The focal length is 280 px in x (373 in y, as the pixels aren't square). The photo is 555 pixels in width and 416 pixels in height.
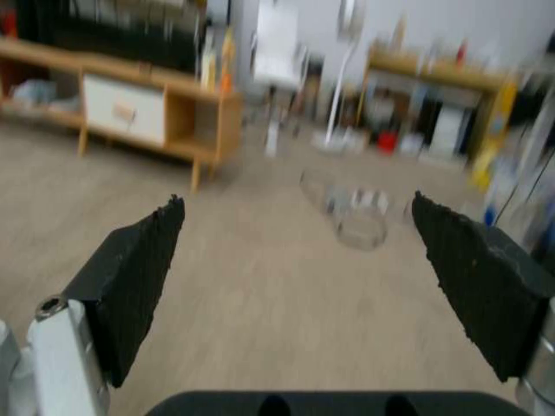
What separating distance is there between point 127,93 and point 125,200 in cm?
42.7

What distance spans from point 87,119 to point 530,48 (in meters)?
4.923

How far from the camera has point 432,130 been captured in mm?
3152

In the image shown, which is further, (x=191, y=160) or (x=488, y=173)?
(x=488, y=173)

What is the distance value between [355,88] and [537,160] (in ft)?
6.351

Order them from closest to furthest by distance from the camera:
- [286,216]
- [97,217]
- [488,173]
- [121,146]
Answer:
[97,217]
[286,216]
[121,146]
[488,173]

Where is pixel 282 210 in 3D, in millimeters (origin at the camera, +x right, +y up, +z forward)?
(27, -1, 1472)

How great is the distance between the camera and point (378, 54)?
3.122 m

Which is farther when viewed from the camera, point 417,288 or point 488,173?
point 488,173

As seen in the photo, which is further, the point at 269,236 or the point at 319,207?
the point at 319,207

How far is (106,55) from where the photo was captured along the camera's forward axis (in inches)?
64.83

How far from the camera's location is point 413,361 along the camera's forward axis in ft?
2.708

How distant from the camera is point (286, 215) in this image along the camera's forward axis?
56.30 inches

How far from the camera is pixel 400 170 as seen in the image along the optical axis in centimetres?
251.1

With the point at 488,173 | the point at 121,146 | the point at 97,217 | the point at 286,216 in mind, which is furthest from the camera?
the point at 488,173

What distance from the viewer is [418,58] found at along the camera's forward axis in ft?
9.911

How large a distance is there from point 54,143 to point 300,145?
1.804 m

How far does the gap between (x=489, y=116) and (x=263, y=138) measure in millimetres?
2503

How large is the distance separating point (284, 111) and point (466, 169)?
2125 mm

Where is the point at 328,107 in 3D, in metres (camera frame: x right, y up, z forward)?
(0.662, 1.003, 3.673)

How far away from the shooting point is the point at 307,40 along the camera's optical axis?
4.078 m

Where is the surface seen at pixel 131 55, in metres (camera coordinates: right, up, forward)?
(-0.846, 0.672, 1.623)

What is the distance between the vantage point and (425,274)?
122.3 cm
